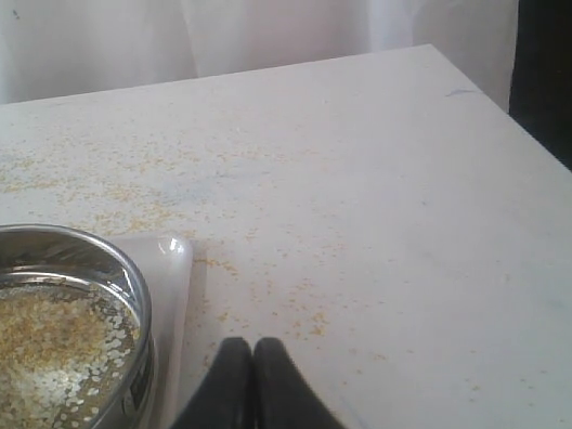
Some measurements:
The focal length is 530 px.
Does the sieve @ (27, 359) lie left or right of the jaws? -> left
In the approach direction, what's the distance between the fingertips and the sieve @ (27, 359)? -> about 0.178 m
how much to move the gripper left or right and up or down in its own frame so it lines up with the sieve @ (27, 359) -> left by 0.128 m and down by 0.108 m
